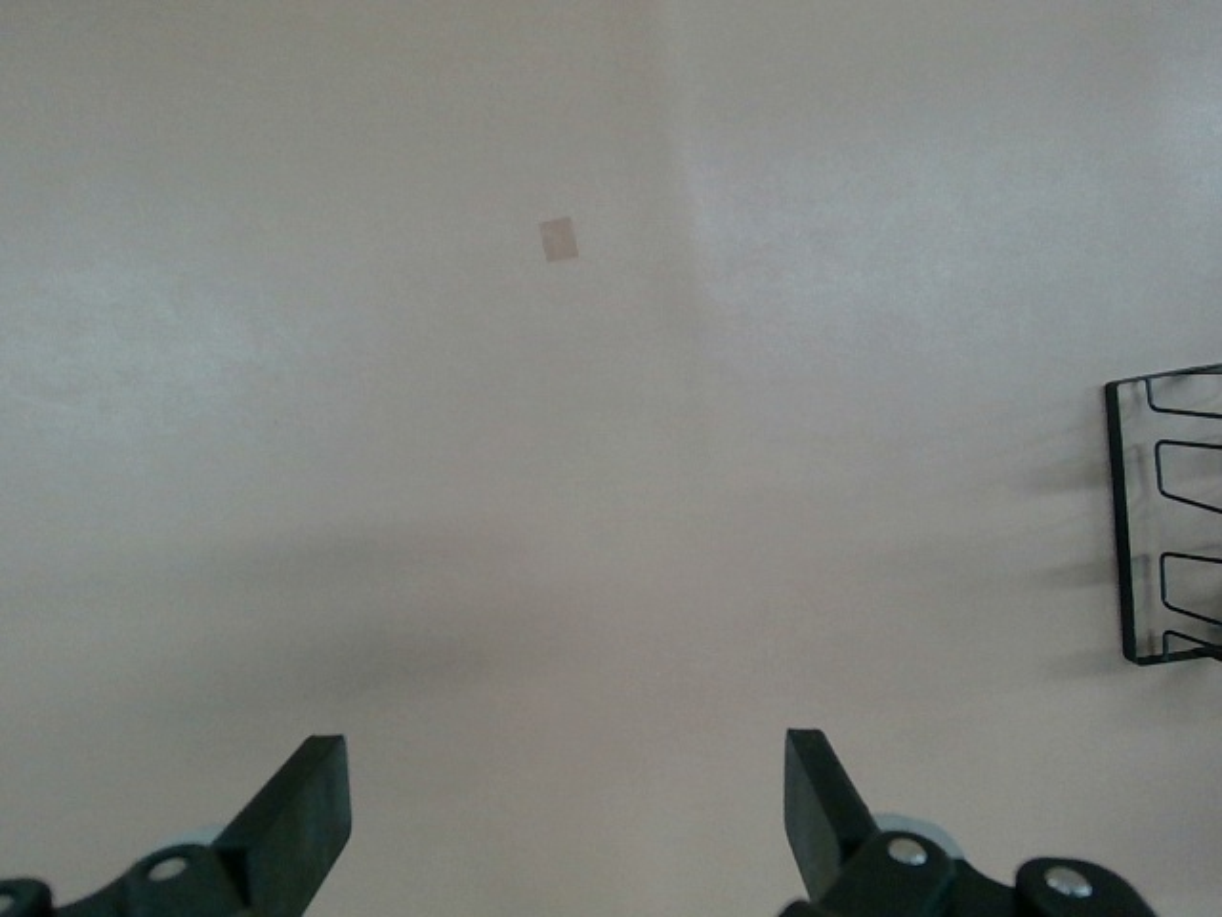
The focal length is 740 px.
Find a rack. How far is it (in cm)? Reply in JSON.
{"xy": [1165, 415], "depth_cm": 56.6}
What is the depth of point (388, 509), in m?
0.566
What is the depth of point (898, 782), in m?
0.598
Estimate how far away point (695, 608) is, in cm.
57.8
